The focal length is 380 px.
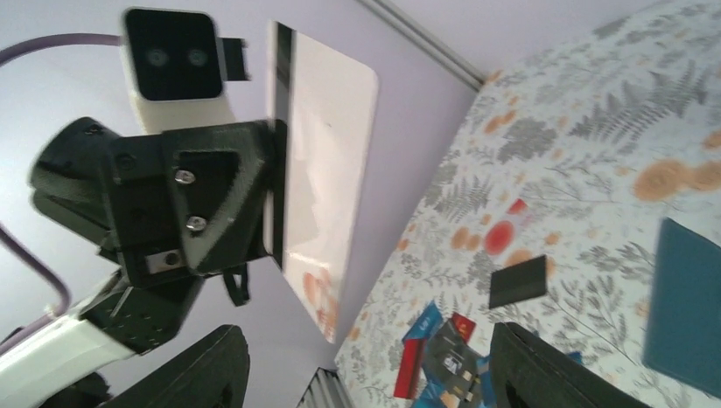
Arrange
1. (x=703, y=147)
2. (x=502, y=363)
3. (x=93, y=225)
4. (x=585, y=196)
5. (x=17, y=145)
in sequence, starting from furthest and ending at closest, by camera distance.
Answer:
(x=17, y=145) > (x=585, y=196) > (x=703, y=147) > (x=93, y=225) > (x=502, y=363)

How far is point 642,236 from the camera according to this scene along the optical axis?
0.343 metres

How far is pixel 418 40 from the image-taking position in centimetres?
80.2

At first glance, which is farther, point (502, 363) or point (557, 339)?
point (557, 339)

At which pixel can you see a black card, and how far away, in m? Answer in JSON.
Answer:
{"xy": [518, 280], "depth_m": 0.448}

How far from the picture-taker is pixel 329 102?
9.1cm

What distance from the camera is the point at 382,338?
652mm

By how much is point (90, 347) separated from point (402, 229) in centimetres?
62.7

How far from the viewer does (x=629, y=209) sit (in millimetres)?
369

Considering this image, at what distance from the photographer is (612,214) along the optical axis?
1.257ft

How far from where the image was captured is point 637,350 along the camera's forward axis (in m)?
0.299

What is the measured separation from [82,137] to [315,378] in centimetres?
71.5

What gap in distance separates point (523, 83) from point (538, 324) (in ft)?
1.507

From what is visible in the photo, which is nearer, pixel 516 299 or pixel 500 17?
pixel 516 299

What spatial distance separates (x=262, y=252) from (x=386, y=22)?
73.7cm

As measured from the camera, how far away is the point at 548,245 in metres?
0.437

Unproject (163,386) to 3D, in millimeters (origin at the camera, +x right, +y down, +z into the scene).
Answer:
(-33, 31, 62)

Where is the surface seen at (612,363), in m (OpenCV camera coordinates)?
(0.214, 0.136, 0.310)
